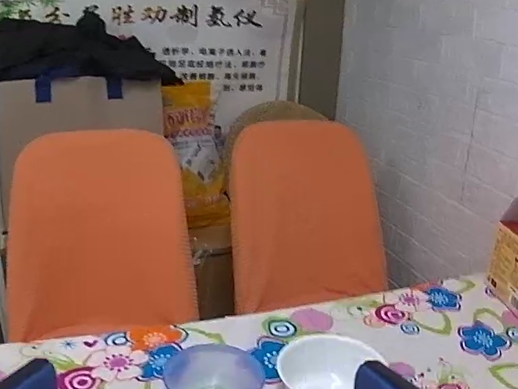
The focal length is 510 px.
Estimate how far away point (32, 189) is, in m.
0.95
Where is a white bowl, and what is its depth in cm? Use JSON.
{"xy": [318, 366], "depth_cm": 54.9}
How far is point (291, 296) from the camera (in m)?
1.14
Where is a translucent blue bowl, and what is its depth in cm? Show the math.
Location: (215, 381)
Edge pixels: (164, 384), (262, 384)
Size in the image = 262 - 164 = 98 px
Real size ≈ 9.7 cm
Depth = focal length * real size / size in the image = 510 * 9.7 / 98 = 50.5 cm
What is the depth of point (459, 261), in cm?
110.0
